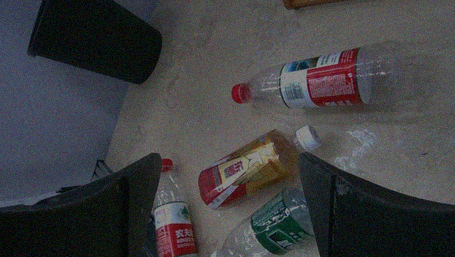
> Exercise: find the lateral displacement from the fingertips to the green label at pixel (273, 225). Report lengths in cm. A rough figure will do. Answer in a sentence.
It's 5 centimeters to the right.
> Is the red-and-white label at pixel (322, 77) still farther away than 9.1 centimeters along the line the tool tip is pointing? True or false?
True
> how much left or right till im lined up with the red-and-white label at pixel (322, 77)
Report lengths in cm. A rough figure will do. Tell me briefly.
Roughly 10 centimeters to the right.
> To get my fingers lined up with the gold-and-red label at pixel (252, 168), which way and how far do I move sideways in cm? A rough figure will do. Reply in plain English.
For the gold-and-red label at pixel (252, 168): 3 centimeters to the right.
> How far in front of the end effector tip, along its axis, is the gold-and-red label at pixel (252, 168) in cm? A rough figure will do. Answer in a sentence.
I'd say 6 centimeters.
